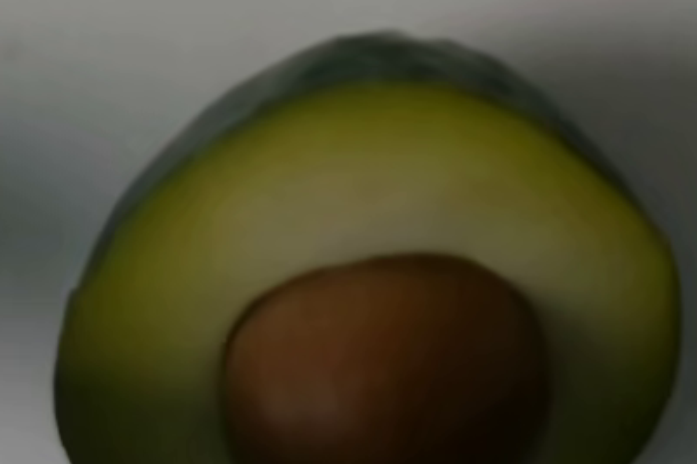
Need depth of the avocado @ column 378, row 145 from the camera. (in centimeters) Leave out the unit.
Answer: 10.6
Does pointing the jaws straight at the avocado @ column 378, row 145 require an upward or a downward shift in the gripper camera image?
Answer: up
